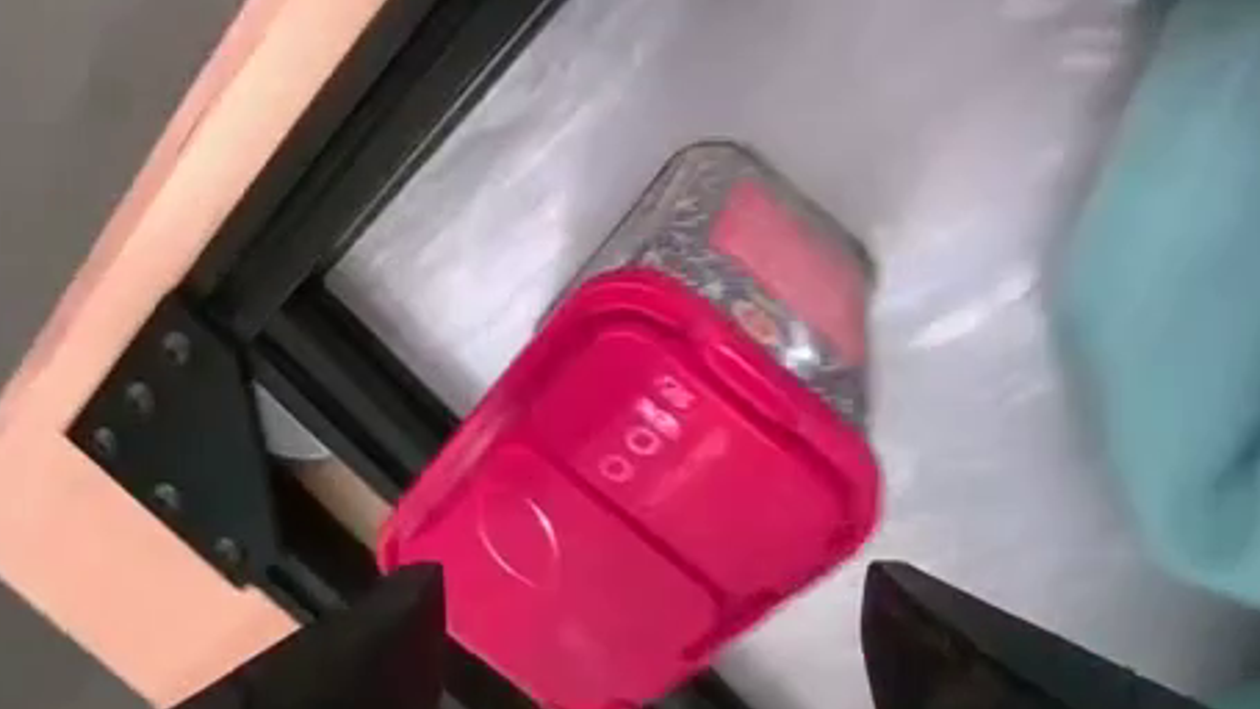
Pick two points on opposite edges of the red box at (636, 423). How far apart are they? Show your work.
Real size ≈ 4.5 cm
Edges: (532, 338), (822, 574)
Apparent size = √((822 − 532)² + (574 − 338)²) = 374 px
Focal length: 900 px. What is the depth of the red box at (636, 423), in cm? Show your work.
Depth = focal length × real size / apparent size = 900 × 4.5 / 374 = 10.8 cm
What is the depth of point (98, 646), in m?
0.30
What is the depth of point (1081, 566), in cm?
18.9
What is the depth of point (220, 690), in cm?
7.2
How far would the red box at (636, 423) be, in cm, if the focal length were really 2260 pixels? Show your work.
Depth = focal length × real size / apparent size = 2260 × 4.5 / 374 = 27.2 cm
